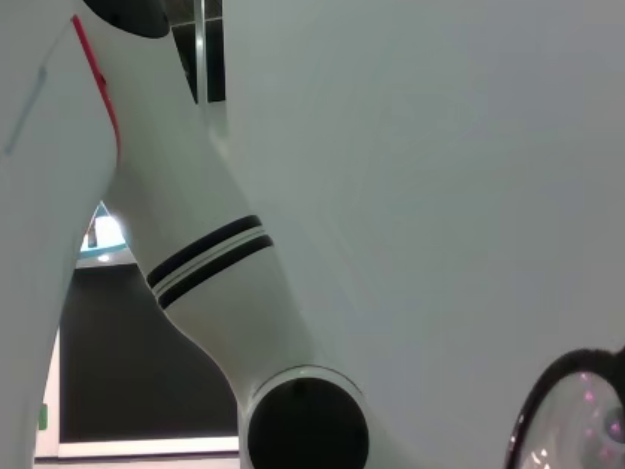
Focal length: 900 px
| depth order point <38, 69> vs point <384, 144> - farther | Point <384, 144>. |
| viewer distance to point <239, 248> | 44.0 cm. |
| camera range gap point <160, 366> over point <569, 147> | 488.2 cm. |
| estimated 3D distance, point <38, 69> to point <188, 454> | 538.8 cm. |
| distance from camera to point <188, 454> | 549.6 cm. |
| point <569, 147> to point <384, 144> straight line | 14.9 cm. |
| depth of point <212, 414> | 551.9 cm. |
